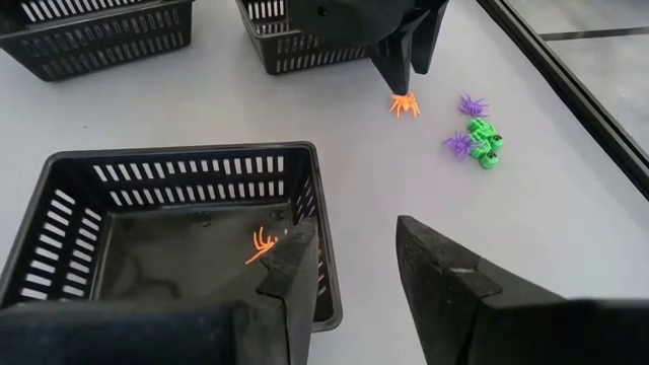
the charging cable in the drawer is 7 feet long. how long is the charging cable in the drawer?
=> the charging cable is 7 feet long.
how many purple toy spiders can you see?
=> there are two purple toy spiders.
Is the separation between the black tray located at x=61, y=213 and the tool tip below 0.2 m? Answer in JSON.
=> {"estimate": true}
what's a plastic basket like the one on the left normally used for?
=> it's normally used for holding and organising small items.
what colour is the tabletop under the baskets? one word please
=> white
